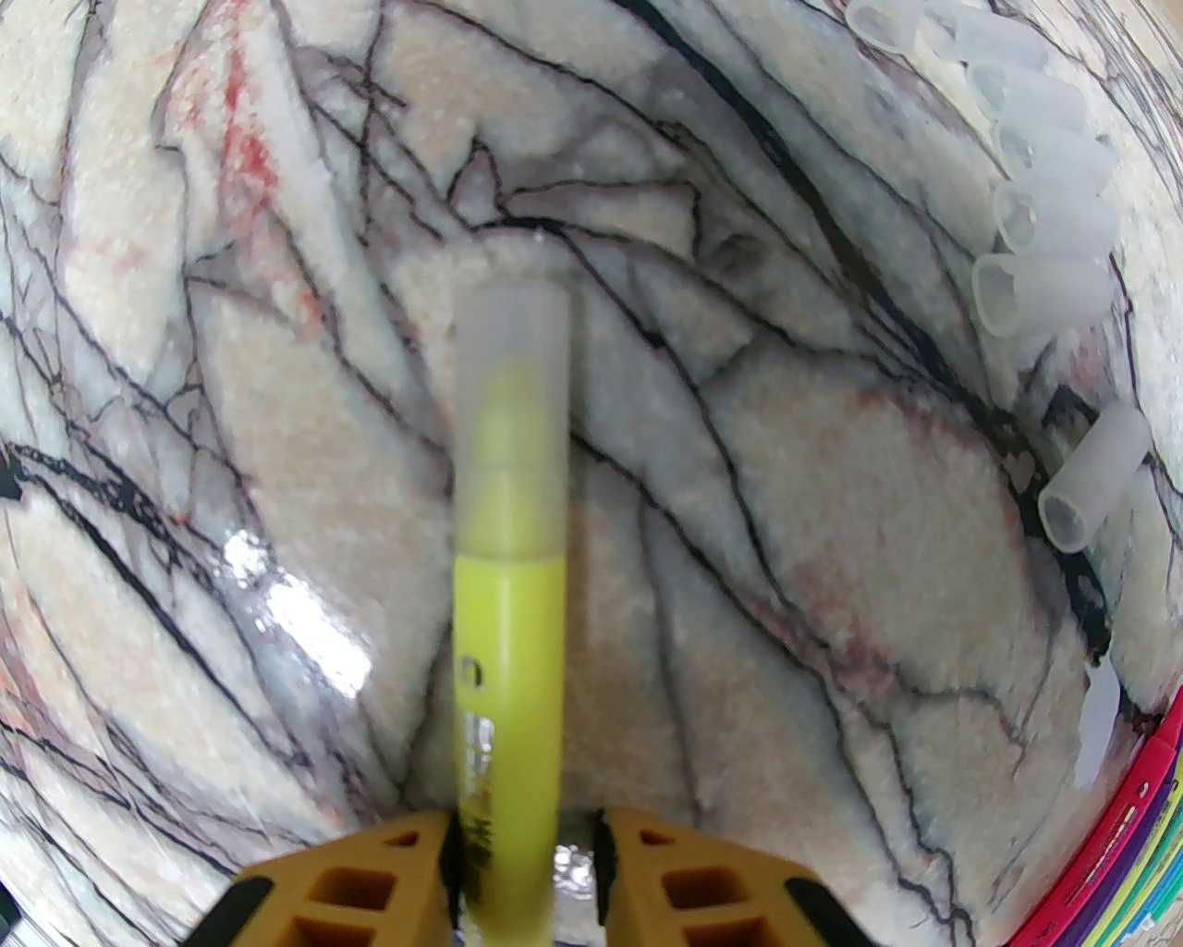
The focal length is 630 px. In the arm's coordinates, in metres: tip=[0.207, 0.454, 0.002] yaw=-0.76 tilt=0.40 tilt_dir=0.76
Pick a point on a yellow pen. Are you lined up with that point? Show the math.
Yellow pen: pixel (512, 603)
Going straight down, the gripper lands at: (547, 788)
Offset right in the picture ≈ -0.005 m
Offset up in the picture ≈ 0.034 m
Picture right, in the arm's axes = (cos(yaw), sin(yaw)) = (cos(-0.76), sin(-0.76)) = (0.725, -0.689)
Picture up, in the arm's axes = (-sin(yaw), cos(yaw)) = (0.689, 0.725)
Move = offset right × picture right + offset up × picture up = -0.005 × (0.725, -0.689) + 0.034 × (0.689, 0.725) = (0.020, 0.028) m
Goal = tip + move = (0.207, 0.454) + (0.020, 0.028) = (0.227, 0.482) m
Length of the move = √(0.020² + 0.028²) = 0.034 m
Lined up (within 0.02 m)? 0.034 ≥ 0.02, so no
